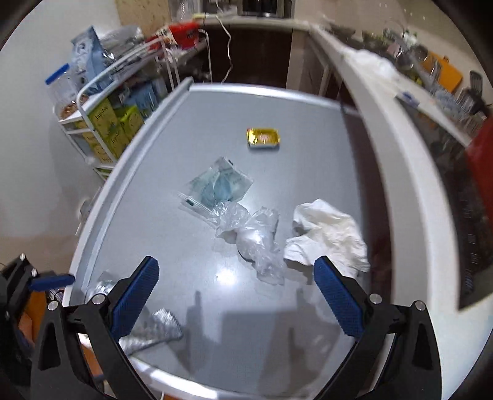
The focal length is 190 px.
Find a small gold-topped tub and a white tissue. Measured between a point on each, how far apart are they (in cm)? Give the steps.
Small gold-topped tub: pixel (263, 138), depth ≈ 26.9 cm
White tissue: pixel (327, 237), depth ≈ 18.2 cm
Offset in the image plane ≈ 14.4 cm
Depth offset = 26.9 - 18.2 = 8.7 cm
Distance = sqrt(offset in the image plane^2 + depth offset^2) = sqrt(14.4^2 + 8.7^2) = 16.8 cm
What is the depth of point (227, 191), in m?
0.225
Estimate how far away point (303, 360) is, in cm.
14.5
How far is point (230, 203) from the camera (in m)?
0.217
